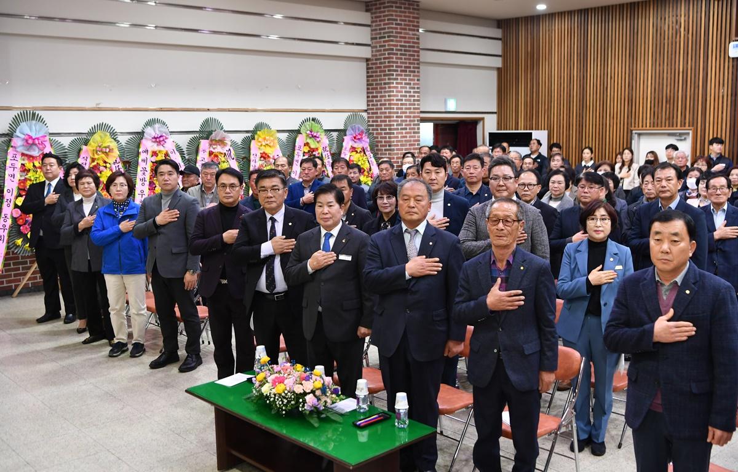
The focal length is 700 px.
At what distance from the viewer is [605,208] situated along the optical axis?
14.6 feet

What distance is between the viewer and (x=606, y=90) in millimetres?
13922

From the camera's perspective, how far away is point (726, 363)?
2.80m

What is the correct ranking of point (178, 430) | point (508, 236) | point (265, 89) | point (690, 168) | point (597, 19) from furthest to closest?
point (597, 19) → point (265, 89) → point (690, 168) → point (178, 430) → point (508, 236)

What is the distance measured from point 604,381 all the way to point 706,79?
33.4ft

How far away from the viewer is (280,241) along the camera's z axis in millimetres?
4738

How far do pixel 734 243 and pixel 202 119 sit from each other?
7594mm

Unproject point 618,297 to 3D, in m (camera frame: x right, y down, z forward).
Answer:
(1.11, 0.27, 3.14)

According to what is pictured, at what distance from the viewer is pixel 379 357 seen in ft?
13.0

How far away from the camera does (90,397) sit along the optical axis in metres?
5.56

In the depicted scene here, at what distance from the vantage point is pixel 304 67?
1206 centimetres

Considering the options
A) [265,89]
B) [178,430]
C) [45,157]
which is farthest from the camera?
[265,89]

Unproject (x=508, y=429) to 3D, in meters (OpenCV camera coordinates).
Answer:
(0.74, 1.03, 3.75)

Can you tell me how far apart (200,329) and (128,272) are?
2.76 feet

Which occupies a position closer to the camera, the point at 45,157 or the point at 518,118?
the point at 45,157

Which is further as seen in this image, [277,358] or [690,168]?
[690,168]

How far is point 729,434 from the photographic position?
279 centimetres

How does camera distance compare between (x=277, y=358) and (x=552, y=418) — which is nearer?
(x=552, y=418)

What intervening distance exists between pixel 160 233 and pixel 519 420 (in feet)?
11.9

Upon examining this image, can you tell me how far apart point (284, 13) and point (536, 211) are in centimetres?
814

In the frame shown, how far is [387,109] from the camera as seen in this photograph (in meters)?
12.7

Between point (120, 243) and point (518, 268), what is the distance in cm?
418

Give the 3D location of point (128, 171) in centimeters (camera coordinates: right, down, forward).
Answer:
(-335, -90, 980)
